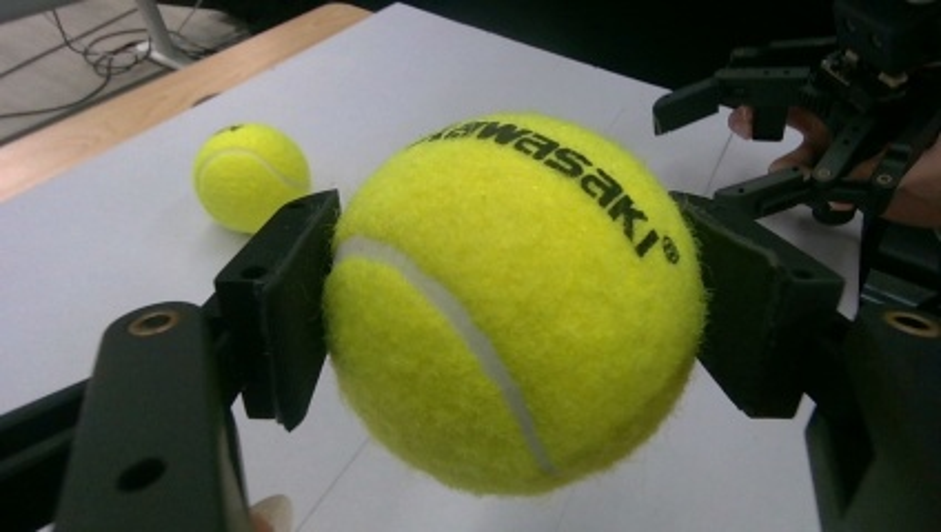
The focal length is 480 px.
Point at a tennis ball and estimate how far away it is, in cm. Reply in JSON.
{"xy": [513, 302], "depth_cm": 5.5}
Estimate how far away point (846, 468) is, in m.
0.066
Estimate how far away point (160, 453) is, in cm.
5.0
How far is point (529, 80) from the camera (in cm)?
46.4
